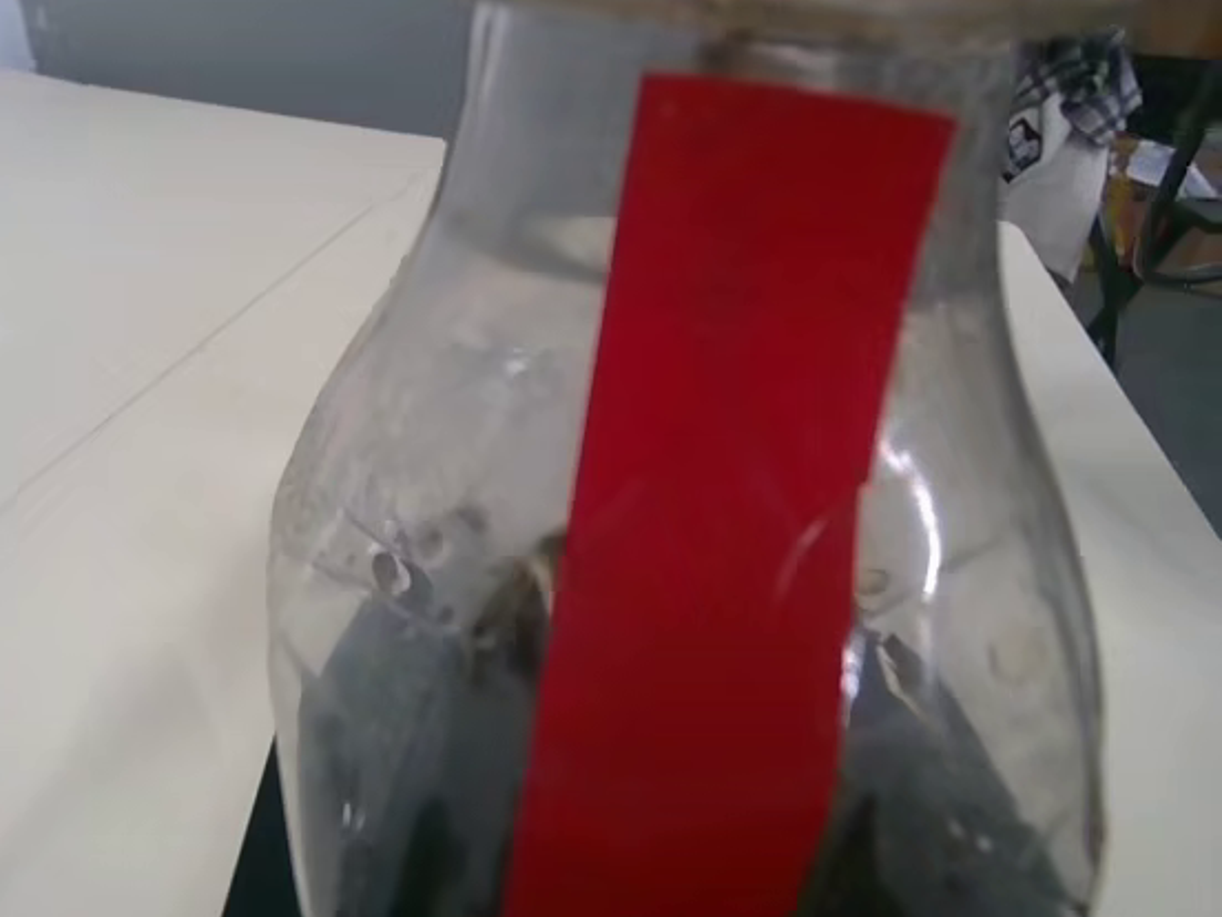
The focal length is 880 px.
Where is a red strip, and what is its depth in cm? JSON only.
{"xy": [775, 204], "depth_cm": 6.1}
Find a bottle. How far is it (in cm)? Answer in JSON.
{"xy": [682, 632], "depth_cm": 6.5}
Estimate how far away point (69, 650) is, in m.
0.217
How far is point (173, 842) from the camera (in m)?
0.180
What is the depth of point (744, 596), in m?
0.064
